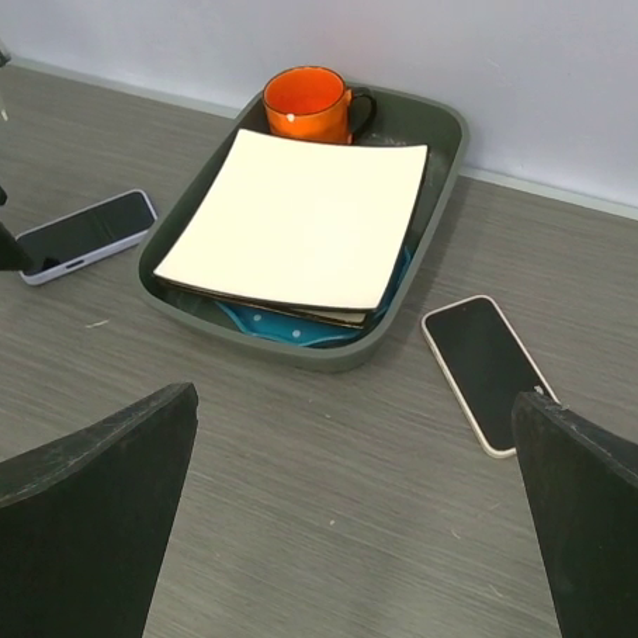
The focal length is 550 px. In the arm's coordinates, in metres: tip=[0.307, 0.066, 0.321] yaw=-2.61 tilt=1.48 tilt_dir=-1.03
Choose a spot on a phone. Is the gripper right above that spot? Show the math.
Phone: at (479, 352)
Going straight down, the gripper lands at: (374, 599)
Offset right in the picture ≈ 0.096 m
Offset up in the picture ≈ 0.201 m
Picture right, in the arm's axes = (cos(yaw), sin(yaw)) = (cos(-2.61), sin(-2.61)) = (-0.862, -0.507)
Picture up, in the arm's axes = (-sin(yaw), cos(yaw)) = (0.507, -0.862)
Move = offset right · picture right + offset up · picture up = 0.096 · (-0.862, -0.507) + 0.201 · (0.507, -0.862) = (0.019, -0.222) m
New position = tip + move = (0.307, 0.066) + (0.019, -0.222) = (0.326, -0.156) m
Distance to move = √(0.019² + (-0.222)²) = 0.223 m
Lined up (within 0.02 m)? 0.223 ≥ 0.02, so no
